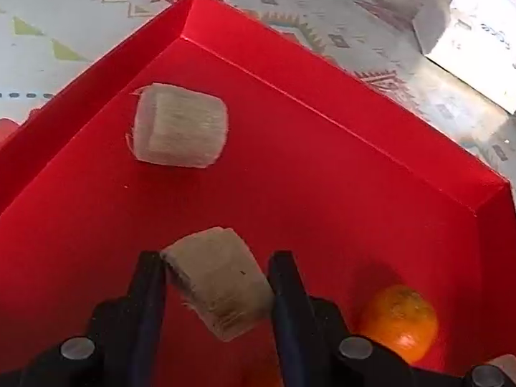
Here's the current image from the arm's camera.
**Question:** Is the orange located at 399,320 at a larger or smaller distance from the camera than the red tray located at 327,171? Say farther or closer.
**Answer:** closer

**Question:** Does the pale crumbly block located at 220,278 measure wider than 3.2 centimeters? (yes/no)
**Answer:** no

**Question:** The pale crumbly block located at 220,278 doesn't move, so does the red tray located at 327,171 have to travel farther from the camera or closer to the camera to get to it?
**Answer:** closer

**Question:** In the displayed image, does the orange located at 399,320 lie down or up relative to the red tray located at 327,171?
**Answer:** down

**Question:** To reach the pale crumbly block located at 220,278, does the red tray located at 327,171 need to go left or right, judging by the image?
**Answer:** left

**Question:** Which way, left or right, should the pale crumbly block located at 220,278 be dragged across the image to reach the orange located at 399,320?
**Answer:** right

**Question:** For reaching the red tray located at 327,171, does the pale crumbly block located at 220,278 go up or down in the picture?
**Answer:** up

